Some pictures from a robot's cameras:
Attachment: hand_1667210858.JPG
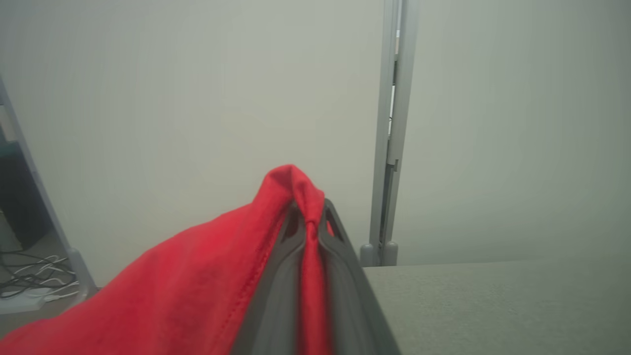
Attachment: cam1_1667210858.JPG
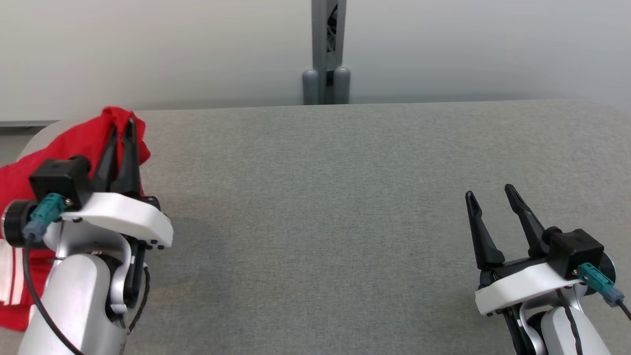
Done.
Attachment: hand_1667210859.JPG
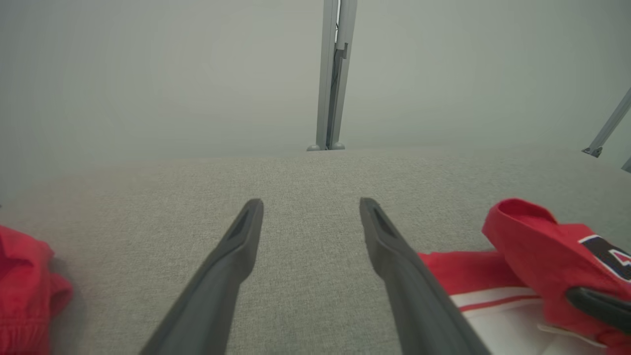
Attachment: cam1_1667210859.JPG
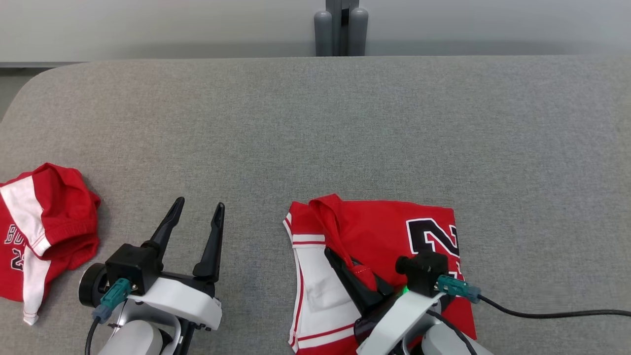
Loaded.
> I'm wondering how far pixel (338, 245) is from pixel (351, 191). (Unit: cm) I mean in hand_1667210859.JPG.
9.1
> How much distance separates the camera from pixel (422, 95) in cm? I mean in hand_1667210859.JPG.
66.8
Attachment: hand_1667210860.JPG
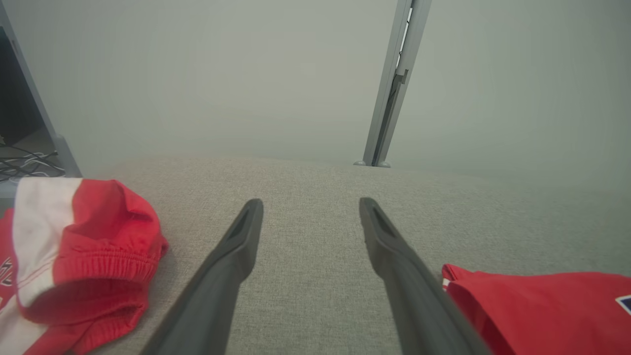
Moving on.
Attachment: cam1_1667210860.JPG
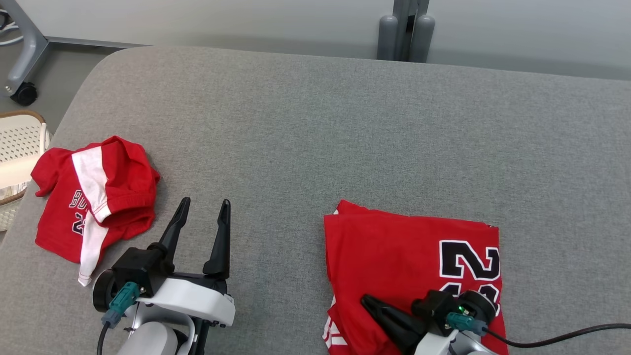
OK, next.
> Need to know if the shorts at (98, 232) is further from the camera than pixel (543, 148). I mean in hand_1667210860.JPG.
no
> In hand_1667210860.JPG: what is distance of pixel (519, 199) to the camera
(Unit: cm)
37.6
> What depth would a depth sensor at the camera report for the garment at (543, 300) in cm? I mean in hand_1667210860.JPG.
17.5
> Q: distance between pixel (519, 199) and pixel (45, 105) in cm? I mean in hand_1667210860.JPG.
119.3
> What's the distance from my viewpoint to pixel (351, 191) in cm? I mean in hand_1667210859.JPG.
30.1
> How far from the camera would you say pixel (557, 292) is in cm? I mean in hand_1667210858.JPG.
37.1
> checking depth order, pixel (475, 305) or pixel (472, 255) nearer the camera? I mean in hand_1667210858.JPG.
pixel (475, 305)
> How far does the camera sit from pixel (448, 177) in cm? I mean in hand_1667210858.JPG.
65.6
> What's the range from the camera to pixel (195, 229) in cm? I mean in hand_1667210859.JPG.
24.2
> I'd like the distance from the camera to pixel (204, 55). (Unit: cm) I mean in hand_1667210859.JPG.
53.0
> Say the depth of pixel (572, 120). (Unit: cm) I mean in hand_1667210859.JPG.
77.2
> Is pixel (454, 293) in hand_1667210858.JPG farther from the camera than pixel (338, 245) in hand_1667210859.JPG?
yes
